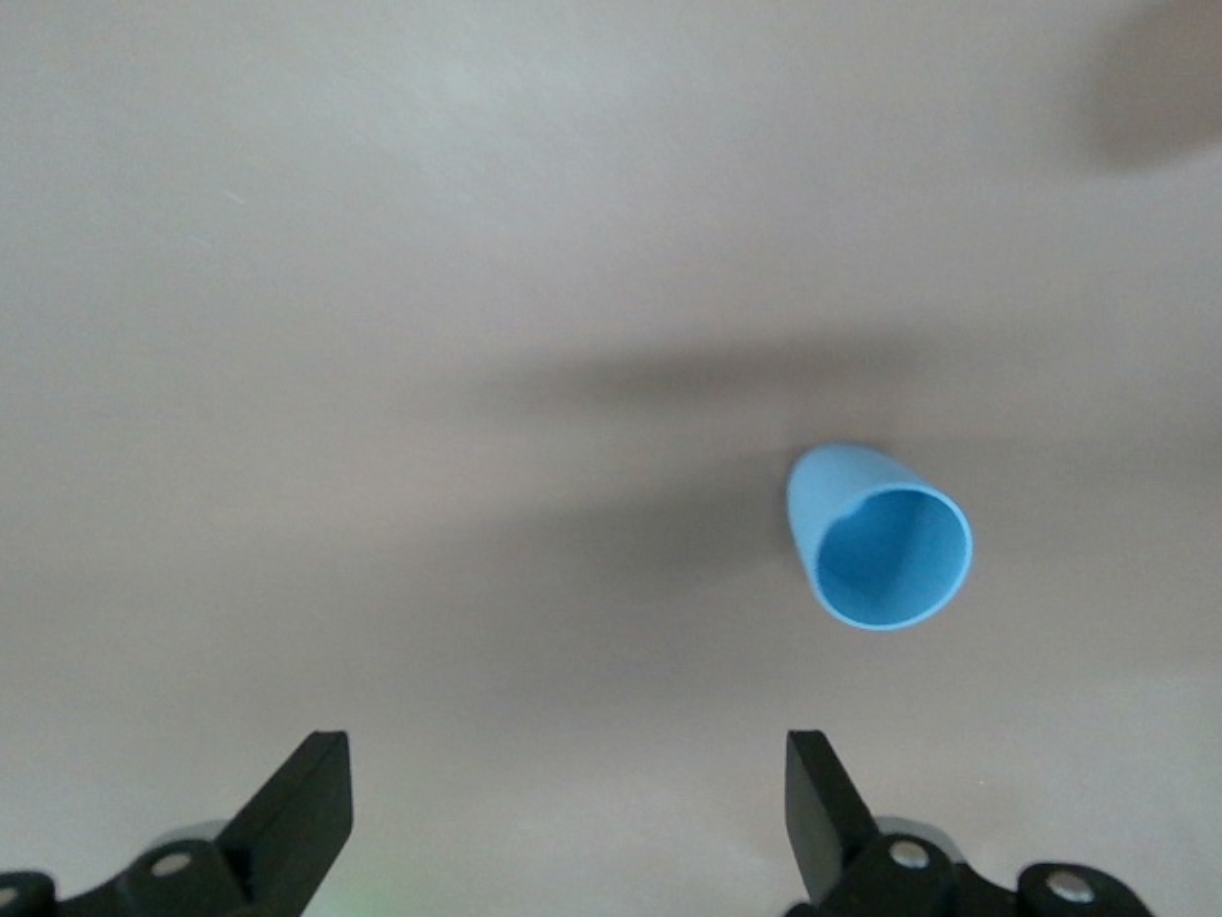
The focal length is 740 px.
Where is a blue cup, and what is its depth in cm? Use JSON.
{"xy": [881, 581], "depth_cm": 41.0}
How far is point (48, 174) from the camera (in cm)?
38.0
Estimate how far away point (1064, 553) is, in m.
0.47
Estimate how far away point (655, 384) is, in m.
0.43
